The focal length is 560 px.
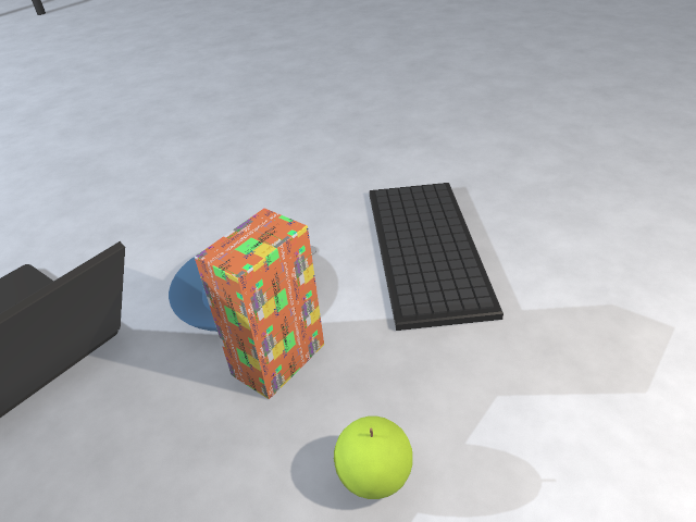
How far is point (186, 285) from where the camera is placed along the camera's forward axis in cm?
75.7

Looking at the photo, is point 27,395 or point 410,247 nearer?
point 27,395

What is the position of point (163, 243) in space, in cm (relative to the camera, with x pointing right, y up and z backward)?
(-28.0, 2.7, -85.7)

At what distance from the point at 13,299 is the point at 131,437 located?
1.014 feet

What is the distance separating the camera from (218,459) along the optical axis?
1.858 feet

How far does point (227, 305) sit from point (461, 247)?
358mm

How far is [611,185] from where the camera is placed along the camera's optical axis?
2.932ft

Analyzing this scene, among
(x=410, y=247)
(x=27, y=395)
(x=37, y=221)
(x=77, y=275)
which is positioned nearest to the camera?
(x=77, y=275)

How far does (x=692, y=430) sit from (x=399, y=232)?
1.382ft

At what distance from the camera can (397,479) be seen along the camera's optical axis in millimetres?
491

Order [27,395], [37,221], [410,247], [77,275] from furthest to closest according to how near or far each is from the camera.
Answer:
[37,221] > [410,247] > [27,395] > [77,275]

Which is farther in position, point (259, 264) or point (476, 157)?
point (476, 157)

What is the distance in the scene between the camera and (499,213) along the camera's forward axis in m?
0.856

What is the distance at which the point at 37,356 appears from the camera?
579mm

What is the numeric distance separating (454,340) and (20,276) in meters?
0.608

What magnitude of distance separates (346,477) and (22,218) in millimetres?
747

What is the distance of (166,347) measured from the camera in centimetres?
69.0

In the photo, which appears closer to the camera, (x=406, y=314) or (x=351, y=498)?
(x=351, y=498)

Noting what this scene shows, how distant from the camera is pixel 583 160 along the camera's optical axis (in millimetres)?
958

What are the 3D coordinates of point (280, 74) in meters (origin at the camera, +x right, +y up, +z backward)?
(-0.163, 0.448, -1.355)

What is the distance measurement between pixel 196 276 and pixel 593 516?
1.787 ft

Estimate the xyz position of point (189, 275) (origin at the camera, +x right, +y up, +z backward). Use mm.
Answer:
(-216, -20, -771)

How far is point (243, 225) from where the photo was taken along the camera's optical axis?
0.570 meters
